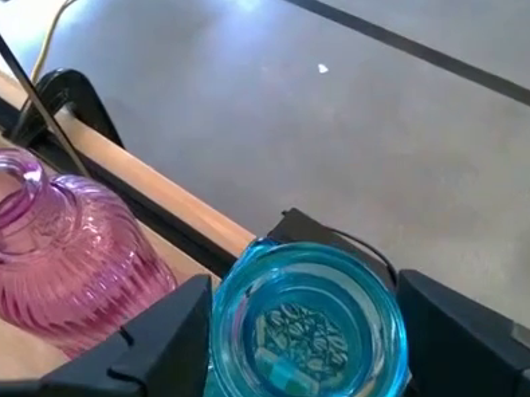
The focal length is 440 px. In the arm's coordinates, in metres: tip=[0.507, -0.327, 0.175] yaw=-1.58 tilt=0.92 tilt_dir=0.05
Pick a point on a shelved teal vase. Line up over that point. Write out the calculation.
Shelved teal vase: pixel (303, 338)
Spot straight below the gripper: (307, 291)
Error right in the image ~ -0.002 m
Error up in the image ~ -0.011 m
Image right, in the arm's axes = (cos(yaw), sin(yaw)) = (cos(-1.58), sin(-1.58)) = (-0.009, -1.000)
Image up, in the arm's axes = (-sin(yaw), cos(yaw)) = (1.000, -0.009)
Move = error right * image right + error up * image up = -0.002 * (-0.009, -1.000) + (-0.011) * (1.000, -0.009) = (-0.011, 0.002) m
New position = tip + move = (0.507, -0.327) + (-0.011, 0.002) = (0.496, -0.325) m
Length of the move = sqrt((-0.011)**2 + 0.002**2) = 0.011 m
Lined up to begin with (within 0.02 m)? 0.011 < 0.02, so yes
